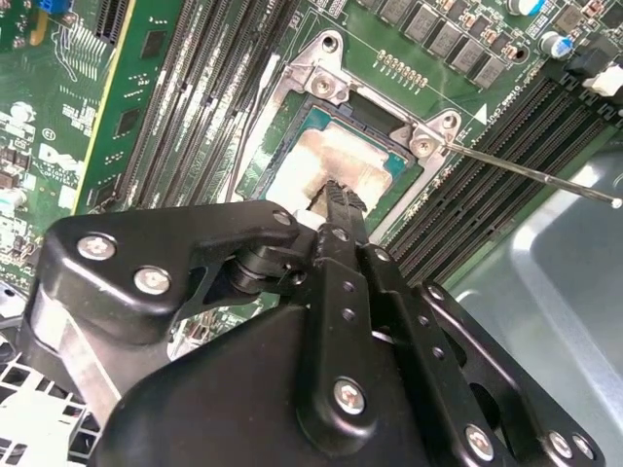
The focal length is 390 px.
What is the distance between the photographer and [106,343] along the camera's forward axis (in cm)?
6.4

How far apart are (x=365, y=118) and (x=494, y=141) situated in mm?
54

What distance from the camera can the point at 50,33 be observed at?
0.136m

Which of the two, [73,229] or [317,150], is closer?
[73,229]

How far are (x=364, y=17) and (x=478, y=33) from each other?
40 mm

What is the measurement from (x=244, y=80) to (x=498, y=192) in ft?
0.382

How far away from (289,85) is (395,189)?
0.207 ft

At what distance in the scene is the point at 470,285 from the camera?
0.195 metres

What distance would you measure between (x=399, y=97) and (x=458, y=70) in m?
0.023

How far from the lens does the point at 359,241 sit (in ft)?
0.438

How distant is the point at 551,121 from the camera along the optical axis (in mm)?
150

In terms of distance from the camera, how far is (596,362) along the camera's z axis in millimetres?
130

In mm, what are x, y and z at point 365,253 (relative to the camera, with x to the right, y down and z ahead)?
(18, 7, 127)

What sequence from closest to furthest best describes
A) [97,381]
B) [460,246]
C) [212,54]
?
[97,381], [212,54], [460,246]

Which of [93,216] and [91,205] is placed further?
[91,205]

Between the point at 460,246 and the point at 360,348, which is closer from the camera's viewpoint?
the point at 360,348

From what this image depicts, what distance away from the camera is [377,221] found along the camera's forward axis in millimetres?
179

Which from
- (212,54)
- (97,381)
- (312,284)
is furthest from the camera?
(212,54)

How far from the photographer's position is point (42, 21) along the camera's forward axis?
4.98 inches

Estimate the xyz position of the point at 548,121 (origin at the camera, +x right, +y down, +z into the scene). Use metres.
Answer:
(0.094, -0.043, 0.150)

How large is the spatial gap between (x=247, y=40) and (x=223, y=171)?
0.053 meters

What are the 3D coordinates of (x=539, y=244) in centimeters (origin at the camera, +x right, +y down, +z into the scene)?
(10.3, 0.6, 17.2)

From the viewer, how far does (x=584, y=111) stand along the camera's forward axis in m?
0.146
